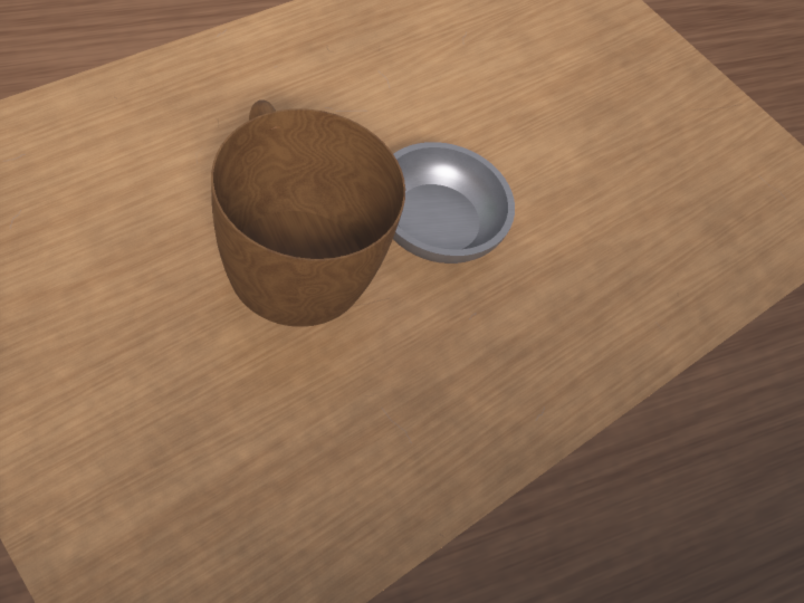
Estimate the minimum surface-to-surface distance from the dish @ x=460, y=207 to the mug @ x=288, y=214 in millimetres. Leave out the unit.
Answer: 8
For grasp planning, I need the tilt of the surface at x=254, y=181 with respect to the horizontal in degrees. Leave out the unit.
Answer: 82
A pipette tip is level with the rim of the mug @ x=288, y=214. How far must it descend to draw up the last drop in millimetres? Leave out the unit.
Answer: 76
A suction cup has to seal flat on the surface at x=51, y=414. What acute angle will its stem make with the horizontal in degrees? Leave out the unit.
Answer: 90
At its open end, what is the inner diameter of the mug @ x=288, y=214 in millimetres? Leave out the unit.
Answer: 96
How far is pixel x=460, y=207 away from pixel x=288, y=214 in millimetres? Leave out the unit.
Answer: 108
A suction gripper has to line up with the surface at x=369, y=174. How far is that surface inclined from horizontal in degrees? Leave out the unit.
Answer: 86
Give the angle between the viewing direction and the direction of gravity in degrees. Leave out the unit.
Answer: 34
